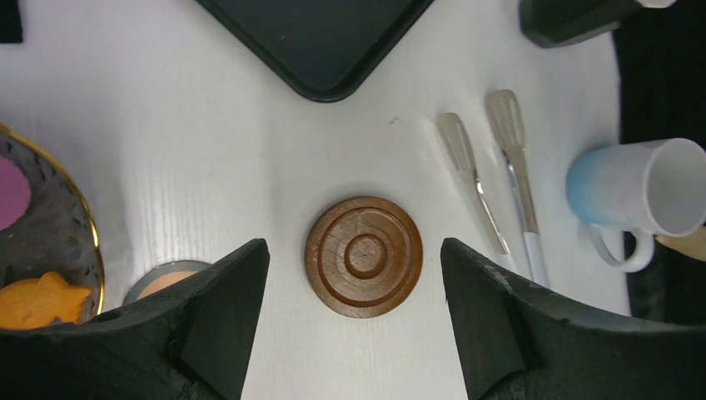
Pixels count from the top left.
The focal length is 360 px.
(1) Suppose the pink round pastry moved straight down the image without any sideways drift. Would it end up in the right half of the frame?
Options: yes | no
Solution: no
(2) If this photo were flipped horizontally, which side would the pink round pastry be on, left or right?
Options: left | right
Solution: right
